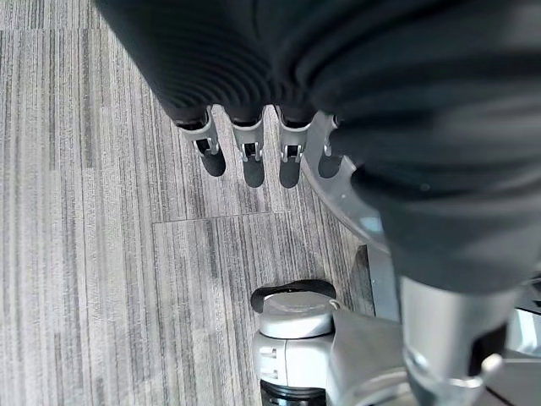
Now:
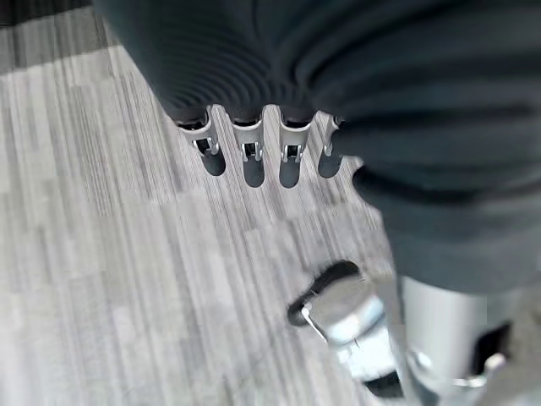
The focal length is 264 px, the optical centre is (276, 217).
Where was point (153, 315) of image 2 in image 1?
[29, 299]
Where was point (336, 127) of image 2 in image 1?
on the gripper
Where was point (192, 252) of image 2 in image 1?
[89, 236]
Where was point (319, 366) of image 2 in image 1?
[209, 376]
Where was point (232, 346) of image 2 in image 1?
[115, 345]
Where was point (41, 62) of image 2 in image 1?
out of view
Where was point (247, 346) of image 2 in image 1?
[133, 347]
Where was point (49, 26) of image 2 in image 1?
out of view
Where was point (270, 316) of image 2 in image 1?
[166, 317]
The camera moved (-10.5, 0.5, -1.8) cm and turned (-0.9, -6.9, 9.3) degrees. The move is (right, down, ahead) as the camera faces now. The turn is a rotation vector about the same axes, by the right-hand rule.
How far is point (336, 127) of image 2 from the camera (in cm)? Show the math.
Match in image 1: it moves with the camera, so can't triangulate
Estimated depth ~ 8.5 cm
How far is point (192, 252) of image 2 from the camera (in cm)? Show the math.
Match in image 1: (89, 236)
Lens distortion: small
Corrected for the turn = (89, 236) rotated by (0.9, 6.9, -9.3) degrees = (138, 256)
Disparity in x = 138 - 192 = -54 px
Pixels from centre = 138 - 276 = -138 px
Depth = (focal length * move right - pixels from centre * move ahead) / disparity = (264 * (-10.5) - (-138) * (-1.8)) / (-54) = (-2772 - 248.4) / (-54) = -3020.4 / (-54) = 55.9 cm
